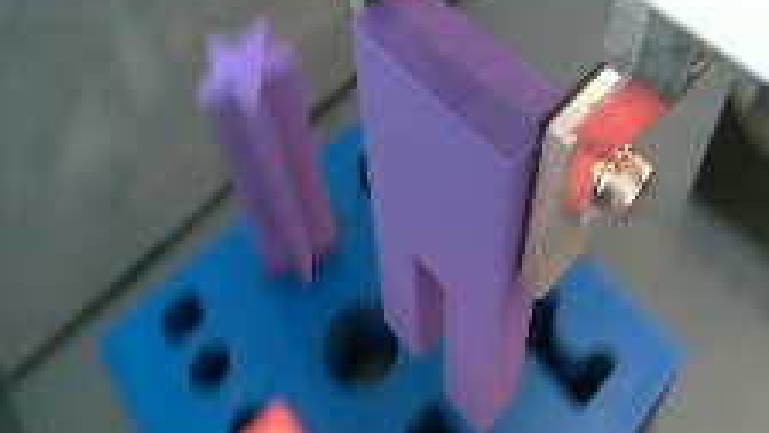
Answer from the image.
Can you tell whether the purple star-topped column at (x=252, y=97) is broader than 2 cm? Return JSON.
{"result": true}
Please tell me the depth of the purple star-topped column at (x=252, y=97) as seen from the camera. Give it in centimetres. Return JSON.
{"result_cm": 22.9}
